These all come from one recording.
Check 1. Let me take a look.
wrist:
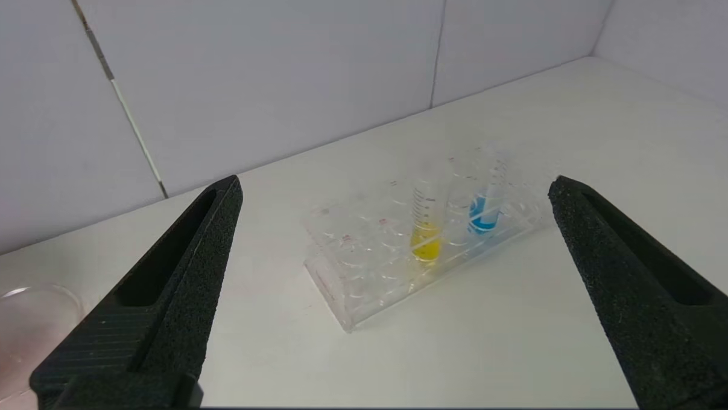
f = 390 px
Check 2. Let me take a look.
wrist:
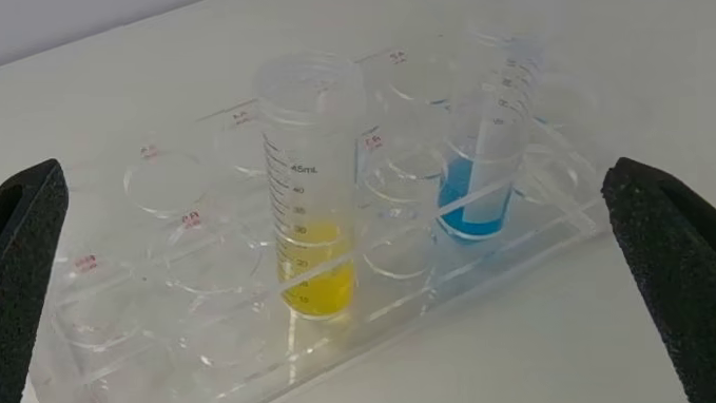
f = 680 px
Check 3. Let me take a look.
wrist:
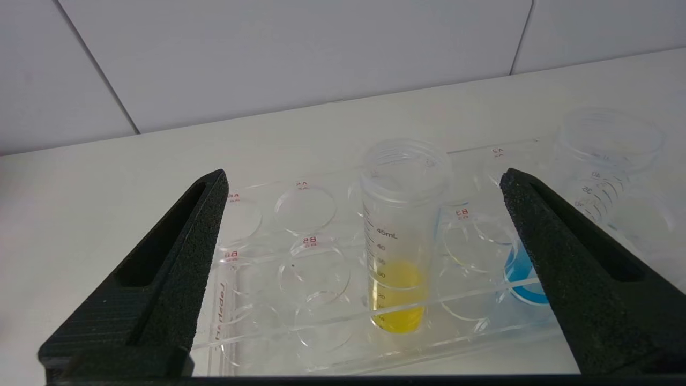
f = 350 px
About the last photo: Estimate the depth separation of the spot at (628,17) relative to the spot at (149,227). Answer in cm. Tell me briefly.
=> It's 8.3 cm deeper.
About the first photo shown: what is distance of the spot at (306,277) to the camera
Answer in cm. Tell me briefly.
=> It's about 39.1 cm away.
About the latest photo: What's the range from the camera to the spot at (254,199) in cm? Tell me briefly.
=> About 28.0 cm.
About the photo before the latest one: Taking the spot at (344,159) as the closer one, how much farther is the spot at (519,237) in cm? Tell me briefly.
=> Close to 12.2 cm.
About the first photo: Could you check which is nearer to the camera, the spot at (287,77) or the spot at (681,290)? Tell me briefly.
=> It's the spot at (681,290).
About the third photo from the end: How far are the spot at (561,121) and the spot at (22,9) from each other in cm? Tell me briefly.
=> Around 64.4 cm, point to point.
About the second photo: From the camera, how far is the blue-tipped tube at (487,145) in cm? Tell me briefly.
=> 24.5 cm, roughly.
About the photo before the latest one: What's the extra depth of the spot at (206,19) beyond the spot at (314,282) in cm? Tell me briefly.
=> About 17.7 cm.
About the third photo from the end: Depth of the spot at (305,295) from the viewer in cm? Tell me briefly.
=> I'd say 37.7 cm.
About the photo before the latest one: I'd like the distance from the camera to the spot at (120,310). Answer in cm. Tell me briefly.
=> 28.0 cm from the camera.
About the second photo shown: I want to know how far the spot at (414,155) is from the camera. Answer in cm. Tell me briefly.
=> About 35.0 cm.
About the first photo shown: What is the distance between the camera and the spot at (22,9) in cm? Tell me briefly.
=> Looks like 29.9 cm.
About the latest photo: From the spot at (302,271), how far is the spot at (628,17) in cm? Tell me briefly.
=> I get 41.4 cm.
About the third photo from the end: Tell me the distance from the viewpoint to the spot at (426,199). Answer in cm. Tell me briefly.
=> I'd say 31.6 cm.
